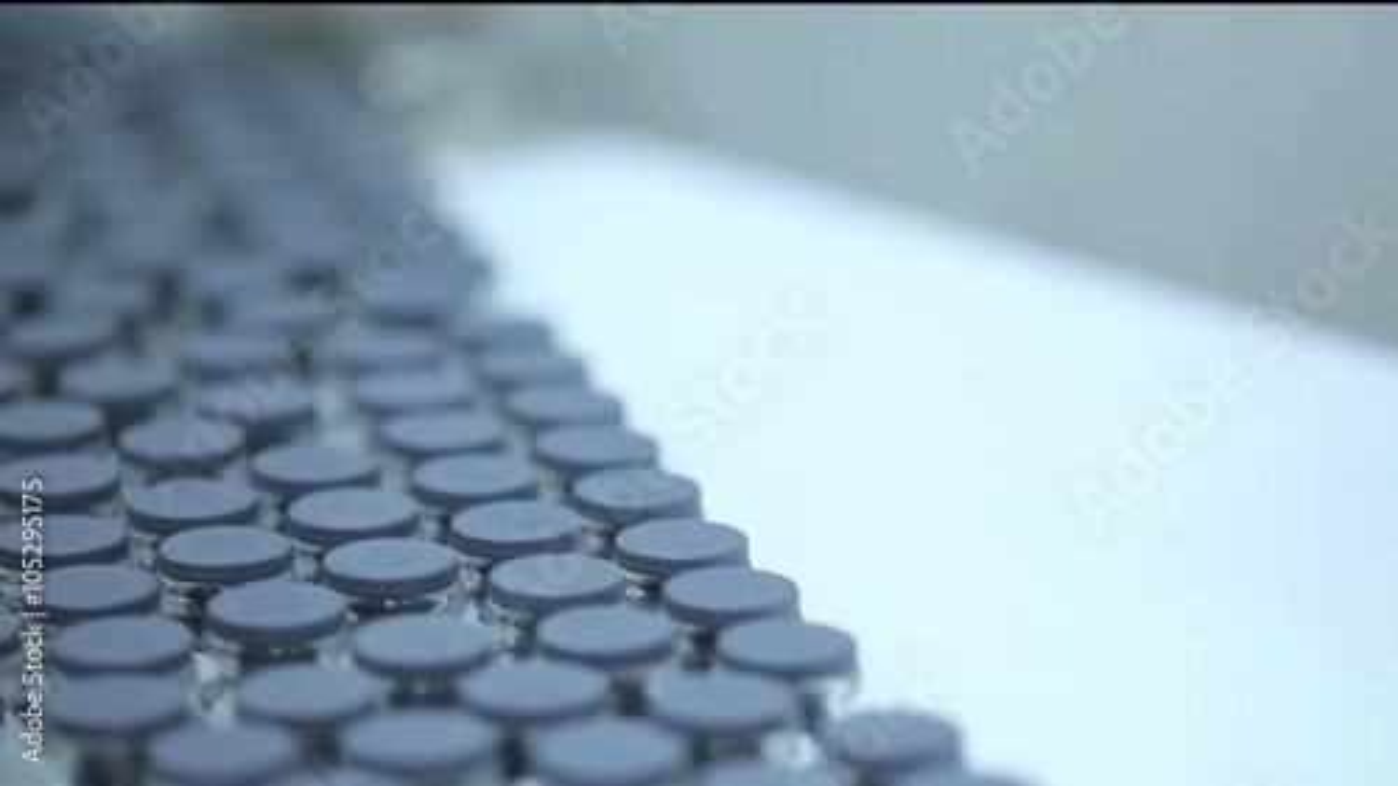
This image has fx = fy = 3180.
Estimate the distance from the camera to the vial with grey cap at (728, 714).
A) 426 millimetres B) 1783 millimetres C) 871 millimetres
A
